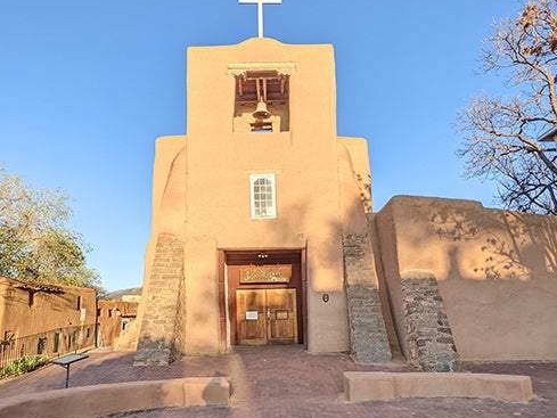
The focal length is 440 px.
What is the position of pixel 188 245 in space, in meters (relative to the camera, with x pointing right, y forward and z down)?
(-2.99, 14.65, 1.22)

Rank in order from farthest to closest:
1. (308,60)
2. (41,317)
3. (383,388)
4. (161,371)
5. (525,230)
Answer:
1. (41,317)
2. (308,60)
3. (525,230)
4. (161,371)
5. (383,388)

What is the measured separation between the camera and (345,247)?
48.5 ft

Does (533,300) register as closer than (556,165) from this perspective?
Yes

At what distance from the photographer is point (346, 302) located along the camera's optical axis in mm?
14167

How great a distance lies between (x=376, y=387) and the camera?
8322 millimetres

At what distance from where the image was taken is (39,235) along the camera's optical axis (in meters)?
23.9

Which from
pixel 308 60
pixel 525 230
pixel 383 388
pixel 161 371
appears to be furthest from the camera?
pixel 308 60

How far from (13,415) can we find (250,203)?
9.77 meters

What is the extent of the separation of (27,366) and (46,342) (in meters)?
3.43

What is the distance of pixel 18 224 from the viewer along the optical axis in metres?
23.1

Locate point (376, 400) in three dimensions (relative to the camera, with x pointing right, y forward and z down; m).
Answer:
(1.86, 8.26, 3.63)

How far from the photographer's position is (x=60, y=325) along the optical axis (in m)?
23.3

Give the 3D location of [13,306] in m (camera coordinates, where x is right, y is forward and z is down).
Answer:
(-11.69, 19.44, 4.32)

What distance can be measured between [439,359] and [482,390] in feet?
6.90

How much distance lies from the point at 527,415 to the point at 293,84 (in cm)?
1262

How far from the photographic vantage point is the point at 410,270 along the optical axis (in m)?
12.8

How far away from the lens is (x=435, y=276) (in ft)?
42.1

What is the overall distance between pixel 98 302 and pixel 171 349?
1694 cm

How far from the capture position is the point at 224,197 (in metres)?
15.2

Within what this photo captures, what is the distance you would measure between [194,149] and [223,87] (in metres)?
2.64

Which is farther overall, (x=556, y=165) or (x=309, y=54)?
(x=556, y=165)
